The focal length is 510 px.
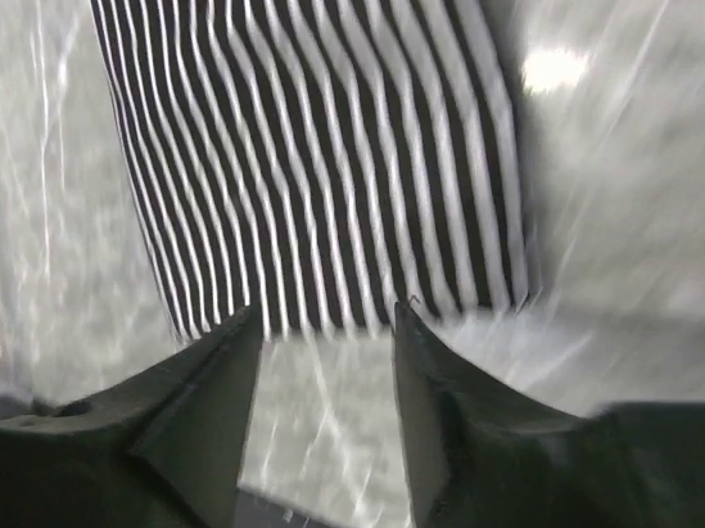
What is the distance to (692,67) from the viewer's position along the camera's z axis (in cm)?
13.8

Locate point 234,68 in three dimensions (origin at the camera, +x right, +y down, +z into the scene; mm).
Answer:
(-56, -92, 236)

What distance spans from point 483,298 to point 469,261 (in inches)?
0.58

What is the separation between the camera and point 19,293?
1.442 ft

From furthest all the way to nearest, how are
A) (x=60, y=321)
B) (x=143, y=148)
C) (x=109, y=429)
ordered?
(x=60, y=321) → (x=143, y=148) → (x=109, y=429)

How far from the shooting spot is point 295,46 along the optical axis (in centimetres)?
21.3

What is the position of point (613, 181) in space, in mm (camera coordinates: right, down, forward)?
(80, -25, 155)

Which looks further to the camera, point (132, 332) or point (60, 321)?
point (60, 321)

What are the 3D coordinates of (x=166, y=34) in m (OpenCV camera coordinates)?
(-0.097, -0.120, 0.258)

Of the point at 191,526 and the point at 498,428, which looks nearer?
the point at 498,428

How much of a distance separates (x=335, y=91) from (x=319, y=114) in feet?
0.04

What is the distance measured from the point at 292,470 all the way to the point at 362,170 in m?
0.17

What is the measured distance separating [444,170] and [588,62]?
5.7 cm

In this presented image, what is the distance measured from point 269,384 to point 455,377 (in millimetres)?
191

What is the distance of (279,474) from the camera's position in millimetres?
278

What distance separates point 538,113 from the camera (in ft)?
0.54

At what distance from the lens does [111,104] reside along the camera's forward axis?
0.30 meters

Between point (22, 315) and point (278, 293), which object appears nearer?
point (278, 293)

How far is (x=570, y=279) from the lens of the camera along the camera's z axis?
0.550 ft

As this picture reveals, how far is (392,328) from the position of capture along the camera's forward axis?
0.699ft

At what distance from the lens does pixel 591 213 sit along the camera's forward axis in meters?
0.16

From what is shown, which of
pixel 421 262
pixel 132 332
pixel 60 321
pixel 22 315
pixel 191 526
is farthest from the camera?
pixel 22 315

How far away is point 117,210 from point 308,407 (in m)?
0.18
